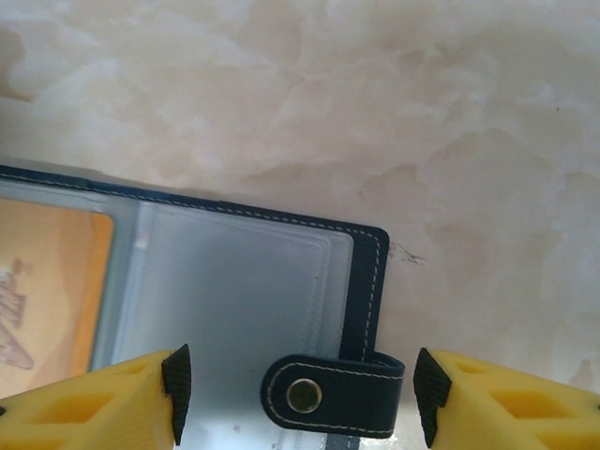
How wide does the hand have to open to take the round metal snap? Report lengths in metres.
0.010 metres

